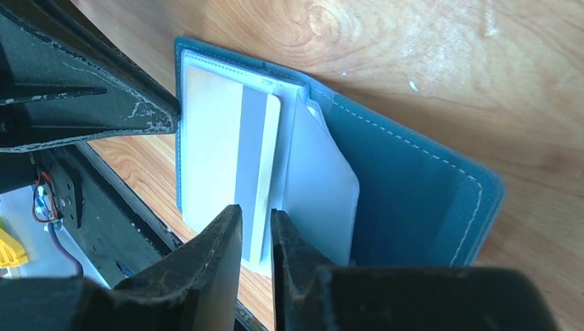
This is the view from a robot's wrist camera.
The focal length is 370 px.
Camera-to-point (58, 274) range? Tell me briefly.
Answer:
About 50.4 cm from the camera.
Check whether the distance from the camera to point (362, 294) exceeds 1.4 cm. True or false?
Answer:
true
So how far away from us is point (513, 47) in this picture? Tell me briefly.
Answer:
9.8 cm.
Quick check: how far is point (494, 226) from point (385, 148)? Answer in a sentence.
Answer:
I'd say 4.0 cm.
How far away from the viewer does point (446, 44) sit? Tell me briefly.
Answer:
Somewhere near 10.8 cm.
